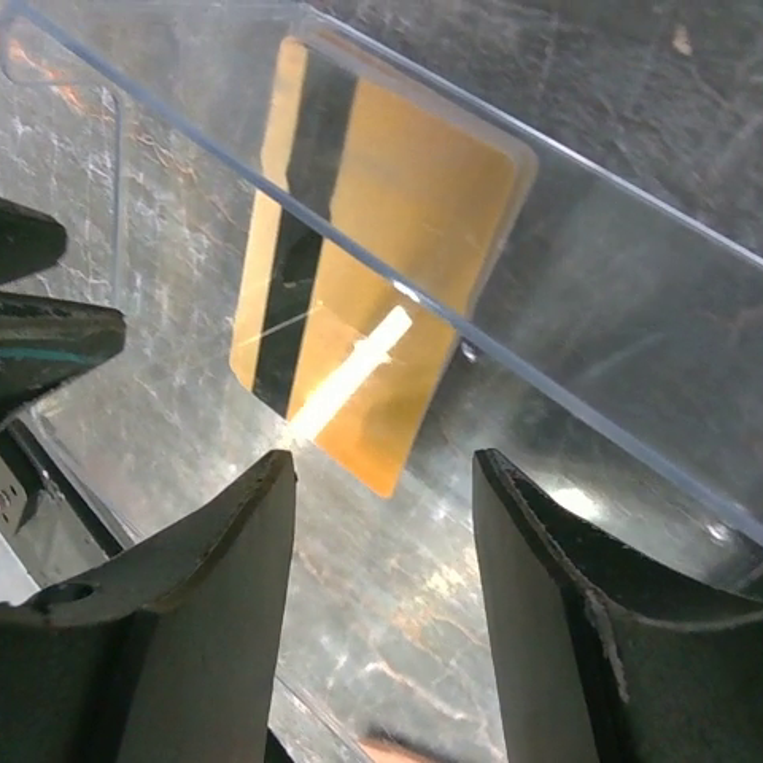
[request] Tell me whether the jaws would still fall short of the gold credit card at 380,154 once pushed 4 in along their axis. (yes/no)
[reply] No.
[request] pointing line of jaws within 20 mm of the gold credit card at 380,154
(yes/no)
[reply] No.
